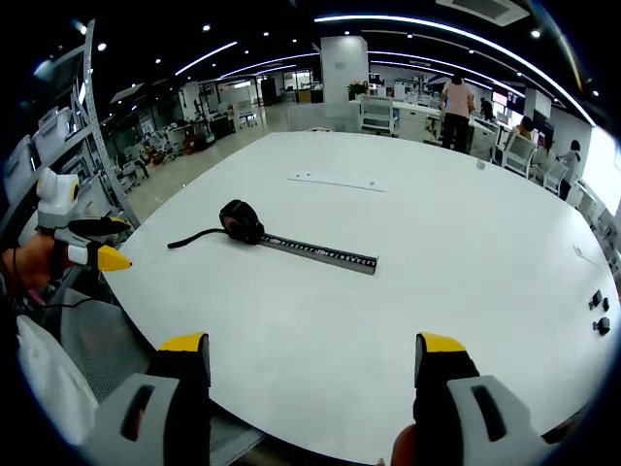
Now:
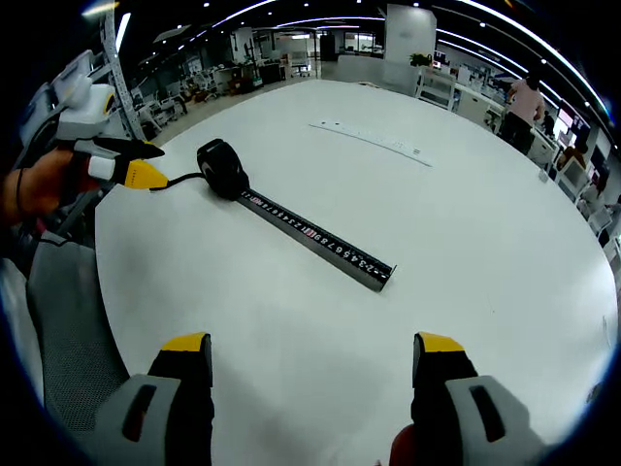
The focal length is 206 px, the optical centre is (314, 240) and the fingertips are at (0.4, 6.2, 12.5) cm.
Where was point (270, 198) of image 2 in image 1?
[284, 237]
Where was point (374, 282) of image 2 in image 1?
[369, 269]
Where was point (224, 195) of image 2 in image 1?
[249, 241]
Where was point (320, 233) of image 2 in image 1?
[327, 251]
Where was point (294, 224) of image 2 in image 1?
[309, 250]
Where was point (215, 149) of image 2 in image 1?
[238, 208]
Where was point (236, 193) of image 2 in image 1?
[257, 238]
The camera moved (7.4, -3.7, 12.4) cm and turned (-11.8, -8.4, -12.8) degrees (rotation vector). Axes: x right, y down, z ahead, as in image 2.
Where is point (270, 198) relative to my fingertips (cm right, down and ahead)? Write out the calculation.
Match in image 1: (284, 237)
Lens distortion: small
With the camera's turn undone = (284, 237) rotated by (11.8, 8.4, 12.8) degrees = (320, 191)
Disparity in x = 320 − 270 = 50 px
Pixels from centre = 320 − 314 = 6 px
Depth = (focal length × move right − pixels from centre × move ahead) / disparity = (206 × 7.4 − 6 × 12.4) / 50 = (1524.4 − 74.4) / 50 = 1450 / 50 = 29.0 cm
Right of the camera ≈ -6.5 cm
Down from the camera ≈ -6.1 cm
Offset = (right, down, depth) − fingertips = (-6.5, -6.1, 29.0) − (0.4, 6.2, 12.5) = (-6.9, -12.3, 16.5) cm
Would the fingertips close on that exact spot? no
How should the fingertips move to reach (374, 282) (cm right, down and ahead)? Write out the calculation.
Match in image 1: (369, 269)
Lens distortion: small
With the camera's turn undone = (369, 269) rotated by (11.8, 8.4, 12.8) degrees = (398, 242)
Disparity in y = 242 − 282 = -40 px
Pixels from centre = 242 − 240 = 2 px
Depth = (focal length × move down − pixels from centre × move ahead) / disparity = (206 × (-3.7) − 2 × 12.4) / (-40) = (-762.2 − 24.8) / (-40) = -787 / (-40) = 19.7 cm
Right of the camera ≈ 6.0 cm
Down from the camera ≈ 4.3 cm
Offset = (right, down, depth) − fingertips = (6.0, 4.3, 19.7) − (0.4, 6.2, 12.5) = (5.6, -1.9, 7.2) cm
Would the fingertips close on that exact spot? no
